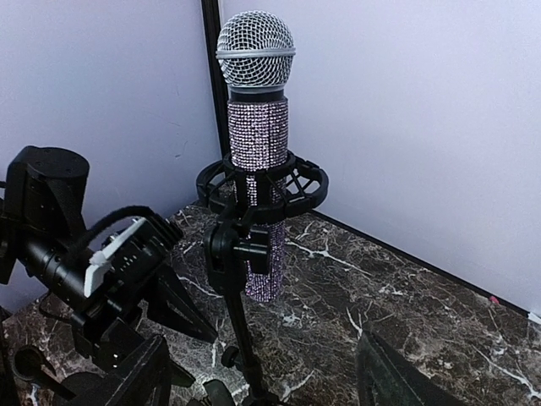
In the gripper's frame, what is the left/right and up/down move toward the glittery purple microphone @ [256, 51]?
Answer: The gripper should go 0.4 cm left and 10.1 cm up.
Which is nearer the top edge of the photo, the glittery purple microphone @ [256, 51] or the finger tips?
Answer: The glittery purple microphone @ [256, 51] is closer to the top edge than the finger tips.
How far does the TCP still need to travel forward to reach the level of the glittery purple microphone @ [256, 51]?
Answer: Around 11.2 cm forward.
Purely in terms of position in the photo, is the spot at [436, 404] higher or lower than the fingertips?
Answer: The spot at [436, 404] is lower in the photo.
